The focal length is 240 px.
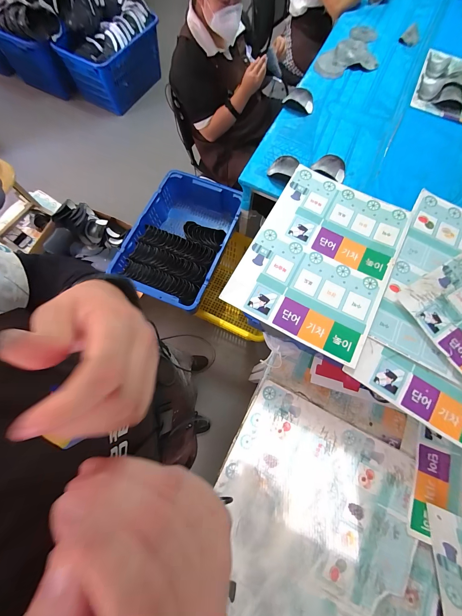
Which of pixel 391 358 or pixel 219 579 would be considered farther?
pixel 391 358

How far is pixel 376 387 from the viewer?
60.7cm

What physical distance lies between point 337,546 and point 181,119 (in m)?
1.72

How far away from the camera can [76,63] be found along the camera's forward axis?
5.580 ft

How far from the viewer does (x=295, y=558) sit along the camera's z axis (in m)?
0.63

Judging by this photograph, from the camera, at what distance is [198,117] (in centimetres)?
111.6

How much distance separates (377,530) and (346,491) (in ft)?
0.35

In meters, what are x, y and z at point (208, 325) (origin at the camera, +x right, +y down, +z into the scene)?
(-0.145, 0.117, 1.584)

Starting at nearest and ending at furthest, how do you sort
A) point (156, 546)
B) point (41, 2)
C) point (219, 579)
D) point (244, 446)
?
point (156, 546), point (219, 579), point (244, 446), point (41, 2)

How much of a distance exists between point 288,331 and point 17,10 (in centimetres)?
269.3

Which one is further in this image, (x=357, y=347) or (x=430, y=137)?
(x=430, y=137)

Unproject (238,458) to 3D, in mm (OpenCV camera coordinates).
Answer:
(21, 429, 694)

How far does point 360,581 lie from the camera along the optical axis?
619mm

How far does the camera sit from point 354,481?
27.00 inches

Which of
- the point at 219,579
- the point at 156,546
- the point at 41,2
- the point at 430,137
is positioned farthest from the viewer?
the point at 41,2

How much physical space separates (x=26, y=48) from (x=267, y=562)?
3.19 m

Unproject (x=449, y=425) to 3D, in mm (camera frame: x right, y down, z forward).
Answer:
(524, 282, 587)

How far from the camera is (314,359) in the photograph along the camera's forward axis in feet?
2.58

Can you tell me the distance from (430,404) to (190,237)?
1.06 metres

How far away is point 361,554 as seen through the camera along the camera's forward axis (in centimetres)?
63.5

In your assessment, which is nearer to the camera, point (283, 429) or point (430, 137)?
point (283, 429)

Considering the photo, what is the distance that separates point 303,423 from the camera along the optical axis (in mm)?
724

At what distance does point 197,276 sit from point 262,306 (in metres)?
0.51
